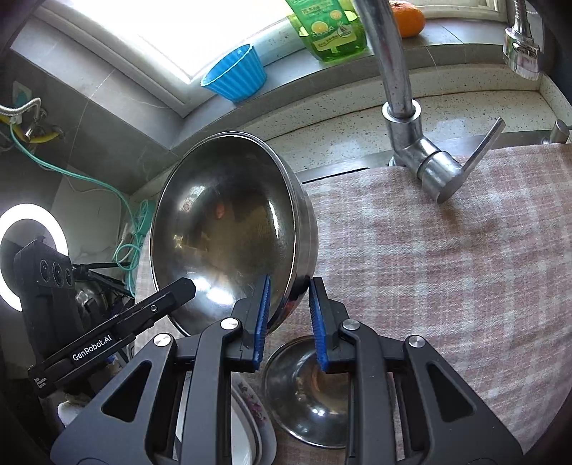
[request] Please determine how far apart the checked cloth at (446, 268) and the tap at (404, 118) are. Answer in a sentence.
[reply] Going straight from the checked cloth at (446, 268) to the tap at (404, 118) covers 5.4 inches.
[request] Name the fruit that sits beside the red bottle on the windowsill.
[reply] The bottle on the windowsill is green, not red, and the fruit beside it looks like an orange.
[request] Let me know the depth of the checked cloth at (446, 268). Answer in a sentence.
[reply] In this image, the depth of the checked cloth at (446, 268) is roughly 6.2 inches.
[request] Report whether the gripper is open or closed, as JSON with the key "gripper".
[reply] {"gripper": "open"}
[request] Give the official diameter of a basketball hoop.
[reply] A basketball hoop is 18 inches (about 46 cm) in diameter.
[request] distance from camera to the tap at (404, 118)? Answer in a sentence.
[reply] Along the camera's viewing axis, the tap at (404, 118) is 5.9 inches out.
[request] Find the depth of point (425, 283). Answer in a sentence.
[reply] Seen from the camera, point (425, 283) lies at a depth of 6.4 inches.
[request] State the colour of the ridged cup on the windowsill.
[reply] Bright blue
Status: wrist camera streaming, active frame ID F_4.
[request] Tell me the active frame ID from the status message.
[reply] The active frame ID is F_4.
